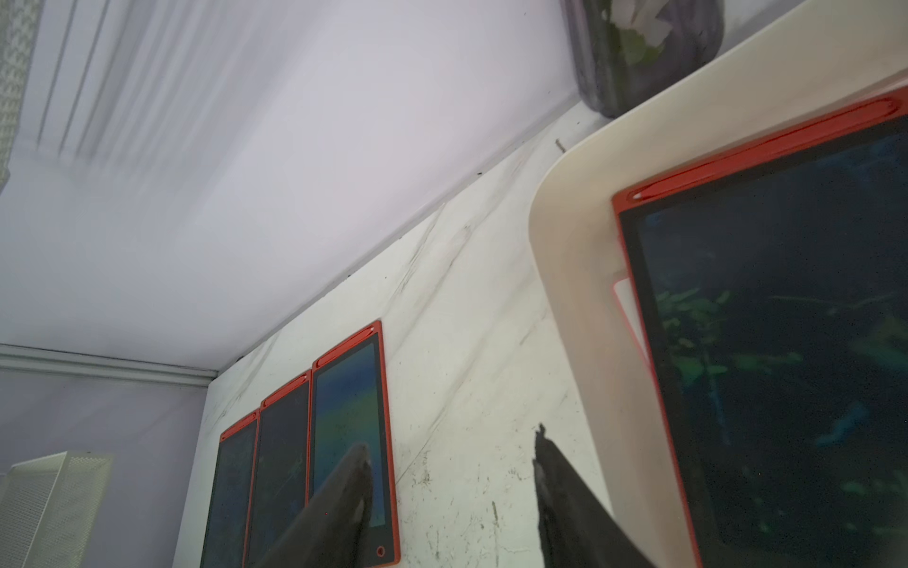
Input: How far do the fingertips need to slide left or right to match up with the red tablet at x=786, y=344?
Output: Right: 16.9 centimetres.
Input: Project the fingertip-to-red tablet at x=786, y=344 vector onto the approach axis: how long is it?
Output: Roughly 6.7 centimetres.
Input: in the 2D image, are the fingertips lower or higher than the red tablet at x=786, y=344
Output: Lower.
